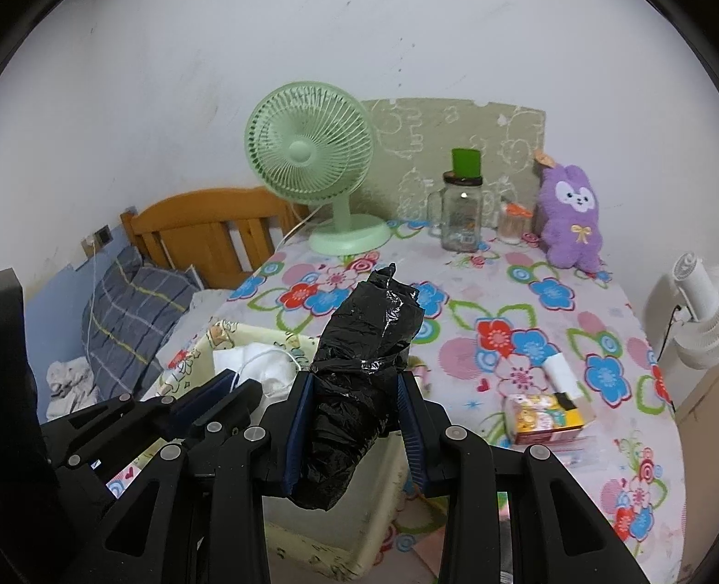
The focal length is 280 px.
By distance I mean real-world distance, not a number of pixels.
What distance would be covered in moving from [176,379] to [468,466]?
23.3 centimetres

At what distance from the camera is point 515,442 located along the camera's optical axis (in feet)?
0.629

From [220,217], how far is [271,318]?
0.535m

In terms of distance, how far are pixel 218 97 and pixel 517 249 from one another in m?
0.818

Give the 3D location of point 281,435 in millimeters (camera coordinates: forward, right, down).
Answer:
(75, -23, 43)

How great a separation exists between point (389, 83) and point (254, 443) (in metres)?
0.628

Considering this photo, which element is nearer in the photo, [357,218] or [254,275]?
[254,275]

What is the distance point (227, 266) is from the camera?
2.897ft

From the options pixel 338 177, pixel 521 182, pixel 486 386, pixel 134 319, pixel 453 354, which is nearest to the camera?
pixel 486 386

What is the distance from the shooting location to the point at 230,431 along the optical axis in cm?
10.7

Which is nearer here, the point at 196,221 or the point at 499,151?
the point at 499,151

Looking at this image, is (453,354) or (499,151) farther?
(499,151)

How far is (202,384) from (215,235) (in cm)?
72.6

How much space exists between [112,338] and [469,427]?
103.8cm

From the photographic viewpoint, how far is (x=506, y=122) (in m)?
0.440

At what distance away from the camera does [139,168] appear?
770mm

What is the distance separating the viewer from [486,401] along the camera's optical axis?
253 millimetres

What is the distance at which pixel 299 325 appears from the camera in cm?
38.2

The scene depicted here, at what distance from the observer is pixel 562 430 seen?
0.177 meters

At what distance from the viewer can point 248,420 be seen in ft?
0.404

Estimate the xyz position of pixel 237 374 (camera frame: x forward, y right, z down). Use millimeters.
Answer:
(151, -72, 48)

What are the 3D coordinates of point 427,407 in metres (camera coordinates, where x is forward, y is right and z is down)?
(0.091, 0.024, 0.040)

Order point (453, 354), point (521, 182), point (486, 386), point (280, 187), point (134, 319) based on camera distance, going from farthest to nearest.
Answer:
point (134, 319)
point (521, 182)
point (280, 187)
point (453, 354)
point (486, 386)
